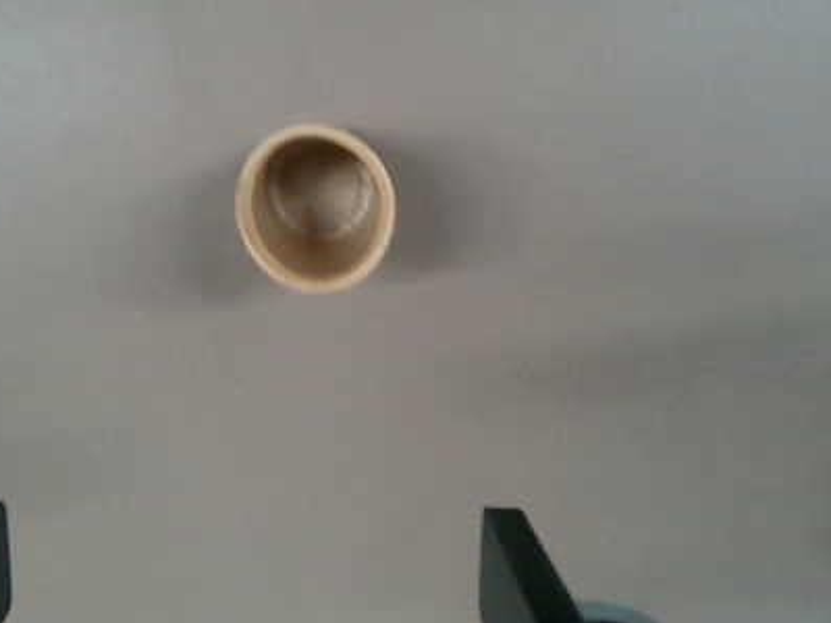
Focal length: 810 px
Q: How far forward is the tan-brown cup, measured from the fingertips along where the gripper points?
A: 35.6 cm
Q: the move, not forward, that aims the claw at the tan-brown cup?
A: right by 2.1 cm and up by 3.1 cm
